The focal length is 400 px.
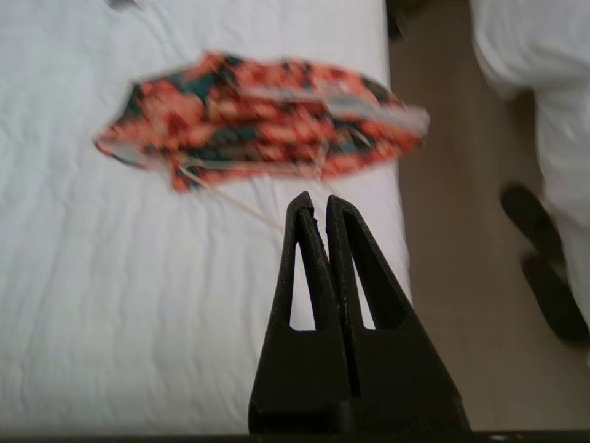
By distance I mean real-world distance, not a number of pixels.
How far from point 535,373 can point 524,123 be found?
0.840 meters

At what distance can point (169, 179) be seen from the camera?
2.252ft

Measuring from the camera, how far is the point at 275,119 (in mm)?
664

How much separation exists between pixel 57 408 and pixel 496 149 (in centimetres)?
140.4

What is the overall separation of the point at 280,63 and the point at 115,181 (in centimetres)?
36.1

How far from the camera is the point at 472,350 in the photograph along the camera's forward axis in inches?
43.87

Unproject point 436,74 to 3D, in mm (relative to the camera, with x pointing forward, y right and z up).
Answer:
(1491, 531, 553)

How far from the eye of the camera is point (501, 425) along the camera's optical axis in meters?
1.041

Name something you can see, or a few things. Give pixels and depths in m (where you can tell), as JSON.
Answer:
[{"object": "hanger wire", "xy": [234, 200]}, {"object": "shirt", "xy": [262, 122], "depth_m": 0.662}]

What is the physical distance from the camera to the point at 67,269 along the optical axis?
0.630 m

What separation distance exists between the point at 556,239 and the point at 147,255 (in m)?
1.168

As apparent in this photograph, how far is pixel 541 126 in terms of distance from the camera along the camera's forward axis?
40.17 inches

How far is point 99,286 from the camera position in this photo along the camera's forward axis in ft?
2.025

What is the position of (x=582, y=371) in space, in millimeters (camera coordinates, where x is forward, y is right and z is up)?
(1080, 794, -415)

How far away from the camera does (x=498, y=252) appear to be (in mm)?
1221

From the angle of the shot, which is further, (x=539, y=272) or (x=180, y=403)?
(x=539, y=272)

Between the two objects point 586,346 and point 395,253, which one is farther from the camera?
point 586,346

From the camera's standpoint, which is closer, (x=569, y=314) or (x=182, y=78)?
(x=182, y=78)
